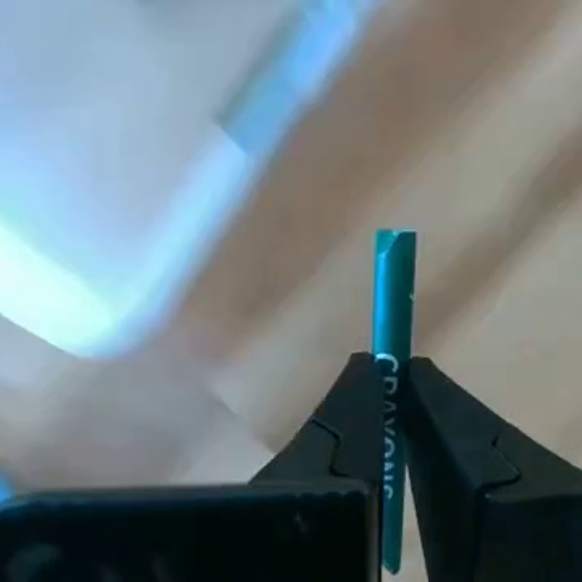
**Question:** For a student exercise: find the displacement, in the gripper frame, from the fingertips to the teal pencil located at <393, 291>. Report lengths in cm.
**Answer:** left 0.3 cm; up 2.3 cm; back 0.6 cm

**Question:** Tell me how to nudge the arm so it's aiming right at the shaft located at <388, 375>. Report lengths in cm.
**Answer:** left 0.4 cm; up 0.9 cm

